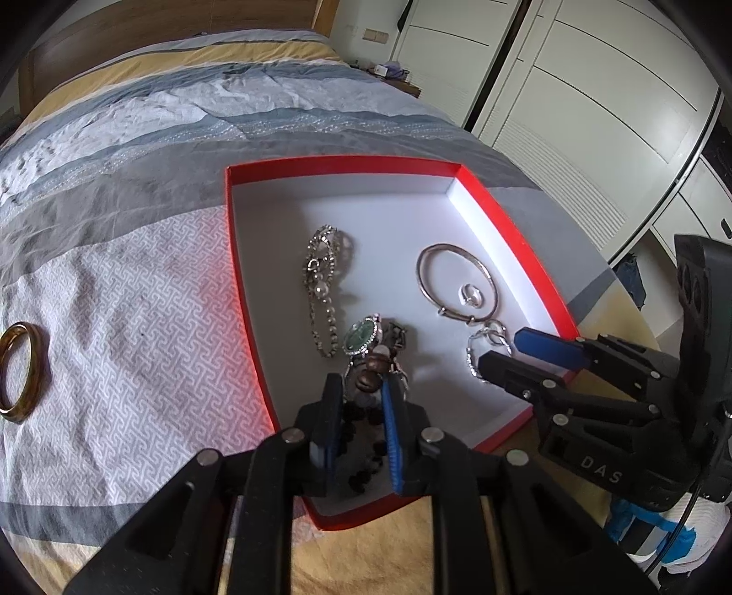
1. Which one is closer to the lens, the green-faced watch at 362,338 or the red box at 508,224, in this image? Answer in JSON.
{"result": "green-faced watch"}
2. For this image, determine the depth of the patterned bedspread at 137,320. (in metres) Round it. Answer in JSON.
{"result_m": 0.12}
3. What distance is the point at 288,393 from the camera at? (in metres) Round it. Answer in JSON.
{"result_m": 0.13}
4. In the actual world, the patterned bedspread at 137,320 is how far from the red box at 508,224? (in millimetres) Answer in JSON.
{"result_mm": 273}
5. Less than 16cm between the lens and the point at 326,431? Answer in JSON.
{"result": true}
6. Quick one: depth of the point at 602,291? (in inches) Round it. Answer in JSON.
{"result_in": 11}
